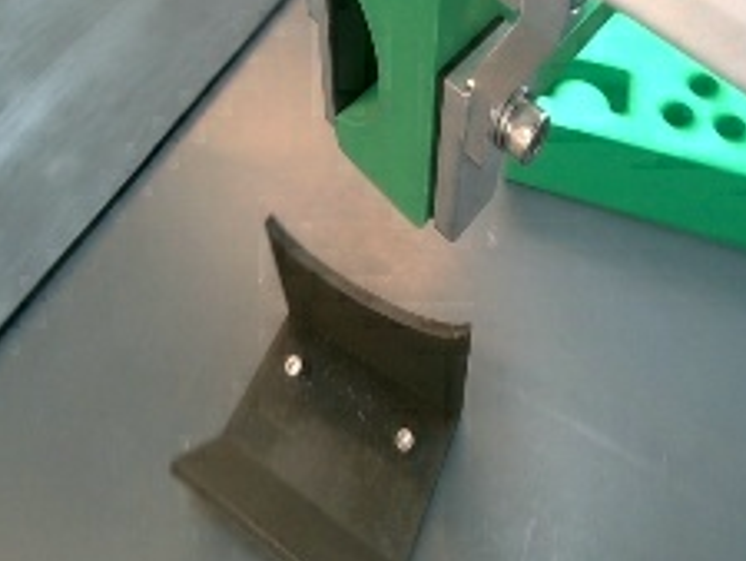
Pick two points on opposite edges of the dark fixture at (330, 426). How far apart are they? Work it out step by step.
Physical size ≈ 11.8 cm
Endpoints: (246, 394), (438, 468)
Size in the image = sqrt((438 - 246)^2 + (468 - 394)^2) = 206 px
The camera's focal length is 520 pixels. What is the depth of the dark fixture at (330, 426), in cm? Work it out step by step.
Distance = focal length * physical size / size in the image = 520 * 11.8 / 206 = 29.8 cm
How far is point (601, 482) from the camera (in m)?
0.282
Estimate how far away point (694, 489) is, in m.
0.278
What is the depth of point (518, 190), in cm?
38.1
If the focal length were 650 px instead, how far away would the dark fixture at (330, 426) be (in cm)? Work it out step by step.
Distance = focal length * physical size / size in the image = 650 * 11.8 / 206 = 37.2 cm
